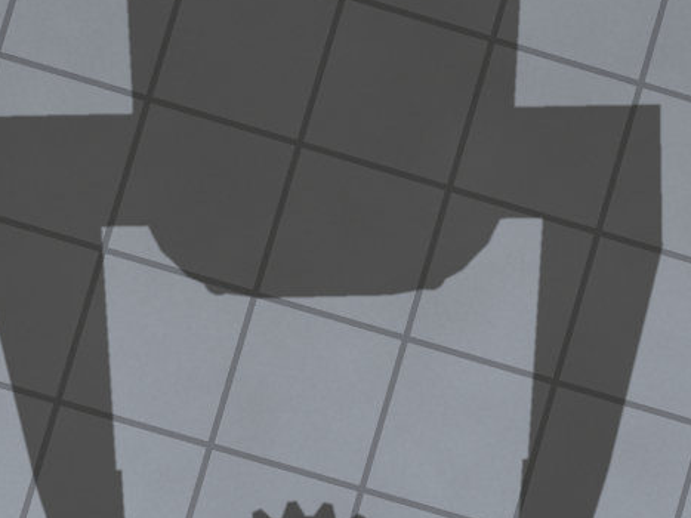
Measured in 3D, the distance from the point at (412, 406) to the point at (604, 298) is 4.2 cm.
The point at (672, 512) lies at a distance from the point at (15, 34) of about 15.4 cm.
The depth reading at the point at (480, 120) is 15.6 cm.
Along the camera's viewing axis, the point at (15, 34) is 15.3 cm out.
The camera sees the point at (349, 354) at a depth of 15.2 cm.
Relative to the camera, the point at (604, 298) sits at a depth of 15.5 cm.
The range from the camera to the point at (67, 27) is 15.3 cm.
